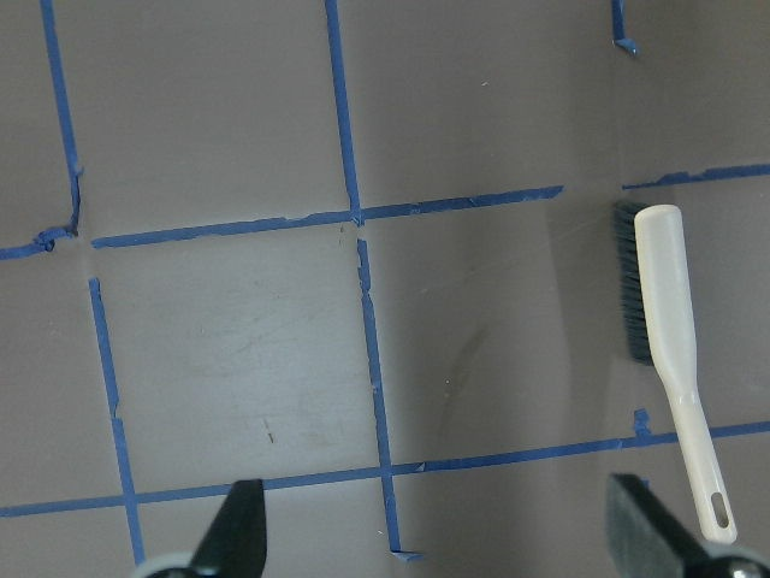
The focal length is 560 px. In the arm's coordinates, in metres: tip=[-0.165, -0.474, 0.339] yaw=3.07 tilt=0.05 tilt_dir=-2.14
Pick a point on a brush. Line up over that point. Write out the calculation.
Brush: at (651, 234)
Spot straight below the gripper: (396, 328)
Gap right in the picture ≈ 0.204 m
Gap up in the picture ≈ 0.078 m
Picture right, in the arm's axes = (cos(yaw), sin(yaw)) = (cos(3.07), sin(3.07)) = (-0.997, 0.072)
Picture up, in the arm's axes = (-sin(yaw), cos(yaw)) = (-0.072, -0.997)
Move = gap right × picture right + gap up × picture up = 0.204 × (-0.997, 0.072) + 0.078 × (-0.072, -0.997) = (-0.209, -0.063) m
New position = tip + move = (-0.165, -0.474) + (-0.209, -0.063) = (-0.374, -0.537) m
Length of the move = √((-0.209)² + (-0.063)²) = 0.218 m
Lined up to begin with (within 0.02 m)? 0.218 ≥ 0.02, so no
